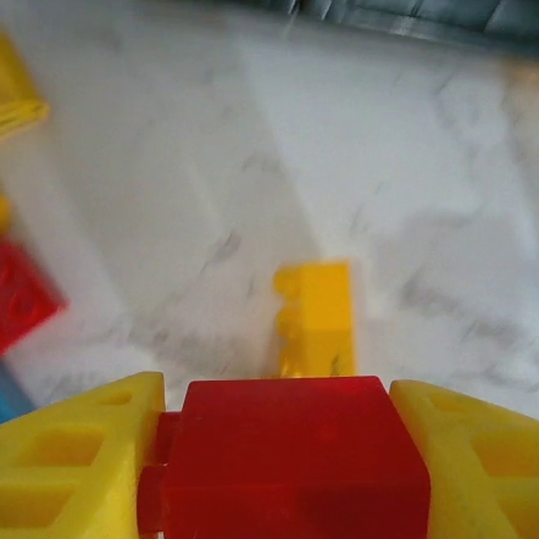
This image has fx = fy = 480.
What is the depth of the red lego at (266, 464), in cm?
6.9
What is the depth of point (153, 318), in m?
0.19
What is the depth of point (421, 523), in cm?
6.7
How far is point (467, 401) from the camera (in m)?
0.08
